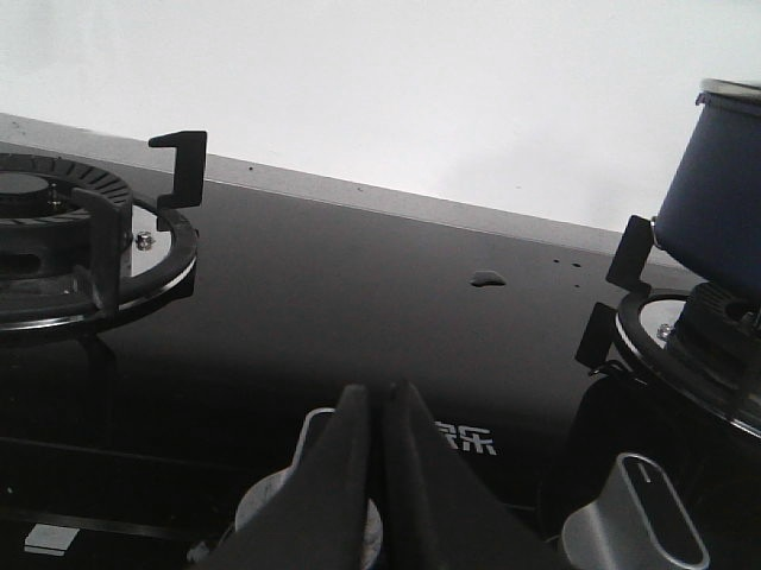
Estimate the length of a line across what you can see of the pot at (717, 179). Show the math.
Real size ≈ 10.9 cm
Edges: (706, 80), (706, 279)
Size in pixels = 279 - 80 = 199 px
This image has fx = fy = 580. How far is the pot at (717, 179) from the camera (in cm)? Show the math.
Depth = focal length * real size / size in pixels = 580 * 10.9 / 199 = 31.8 cm
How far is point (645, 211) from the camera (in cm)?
59.1
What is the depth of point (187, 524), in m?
0.182
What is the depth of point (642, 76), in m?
0.539
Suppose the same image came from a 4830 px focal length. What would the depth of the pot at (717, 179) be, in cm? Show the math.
Depth = focal length * real size / size in pixels = 4830 * 10.9 / 199 = 264.6 cm
